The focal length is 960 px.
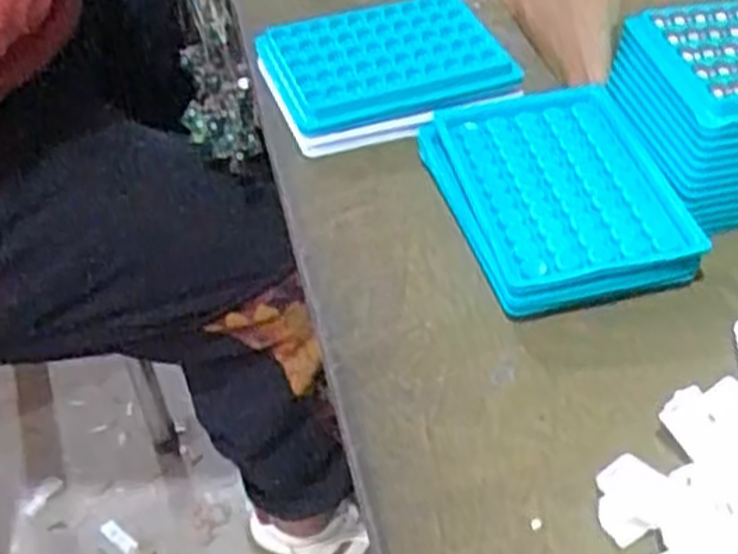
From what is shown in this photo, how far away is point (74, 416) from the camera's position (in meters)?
1.298

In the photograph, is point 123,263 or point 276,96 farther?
point 123,263

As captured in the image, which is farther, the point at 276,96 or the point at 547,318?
the point at 276,96

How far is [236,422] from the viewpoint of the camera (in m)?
0.867

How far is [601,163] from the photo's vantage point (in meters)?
0.470

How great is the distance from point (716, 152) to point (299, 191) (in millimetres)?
204

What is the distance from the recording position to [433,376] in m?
0.407

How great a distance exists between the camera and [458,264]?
45.2 centimetres

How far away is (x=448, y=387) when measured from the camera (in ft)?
1.321

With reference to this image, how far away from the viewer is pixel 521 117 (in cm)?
49.9

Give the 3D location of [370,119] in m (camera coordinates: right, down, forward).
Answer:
(0.001, -0.085, 0.518)

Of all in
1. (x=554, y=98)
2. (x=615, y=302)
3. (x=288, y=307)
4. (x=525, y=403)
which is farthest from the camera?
(x=288, y=307)

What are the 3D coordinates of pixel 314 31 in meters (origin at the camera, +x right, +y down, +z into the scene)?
(-0.031, -0.141, 0.551)

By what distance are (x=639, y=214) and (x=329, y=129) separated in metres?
0.169

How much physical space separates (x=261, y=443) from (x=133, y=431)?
43.7 centimetres

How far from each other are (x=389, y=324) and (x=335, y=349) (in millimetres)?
27

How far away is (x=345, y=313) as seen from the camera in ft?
1.426

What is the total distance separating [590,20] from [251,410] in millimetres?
487

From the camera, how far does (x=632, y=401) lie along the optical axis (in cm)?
39.6

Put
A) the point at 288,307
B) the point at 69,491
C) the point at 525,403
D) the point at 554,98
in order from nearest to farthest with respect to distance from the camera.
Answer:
1. the point at 525,403
2. the point at 554,98
3. the point at 288,307
4. the point at 69,491

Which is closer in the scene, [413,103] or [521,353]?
[521,353]

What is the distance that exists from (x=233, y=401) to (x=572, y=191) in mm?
467

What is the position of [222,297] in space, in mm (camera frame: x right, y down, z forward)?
(-112, 16, 748)
